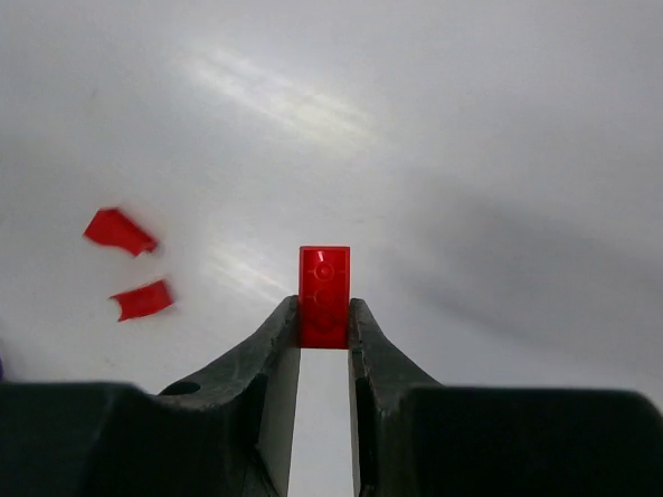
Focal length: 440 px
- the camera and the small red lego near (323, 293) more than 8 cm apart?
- Yes.
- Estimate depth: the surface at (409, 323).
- Roughly 23.8 cm from the viewpoint.
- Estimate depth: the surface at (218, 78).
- The depth is 23.2 cm.
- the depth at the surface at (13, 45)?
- It's 24.5 cm away.
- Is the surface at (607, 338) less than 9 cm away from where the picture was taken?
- No.
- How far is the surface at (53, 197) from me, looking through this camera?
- It's roughly 25.7 cm from the lens.
